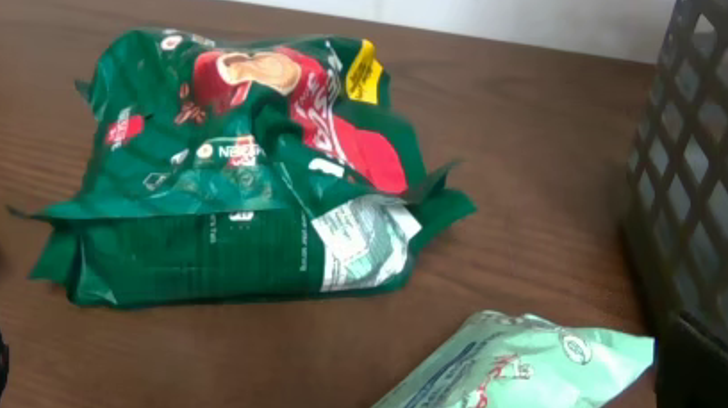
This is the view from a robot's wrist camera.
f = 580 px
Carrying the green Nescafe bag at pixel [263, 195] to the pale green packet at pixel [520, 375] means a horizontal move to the right in the frame.
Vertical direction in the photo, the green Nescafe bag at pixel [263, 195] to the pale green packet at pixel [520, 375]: down.
